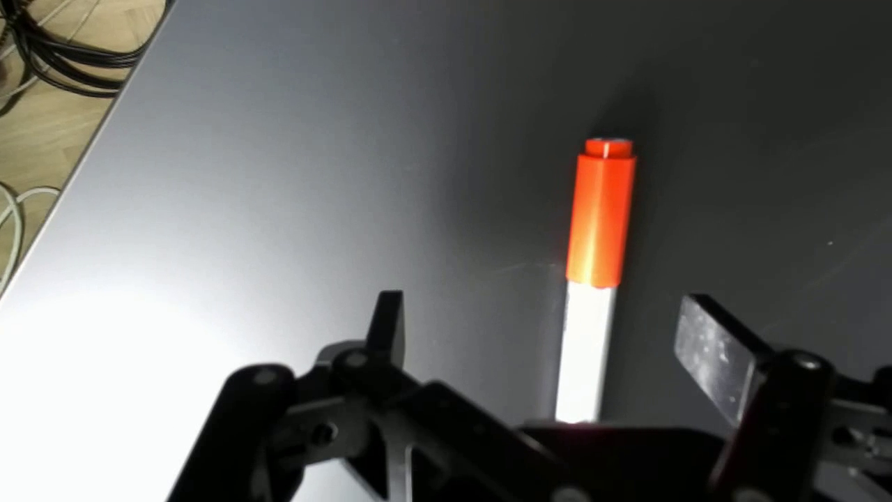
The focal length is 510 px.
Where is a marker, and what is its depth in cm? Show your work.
Position in the image: (605, 166)
Endpoints: (567, 277), (619, 283)
Size in the image = √((619 - 567)² + (283 - 277)²) = 52 px
Physical size ≈ 1.8 cm
Distance = focal length × physical size / size in the image = 510 × 1.8 / 52 = 17.7 cm
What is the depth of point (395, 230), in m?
0.18
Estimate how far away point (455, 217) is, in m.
0.18
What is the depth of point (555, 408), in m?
0.21
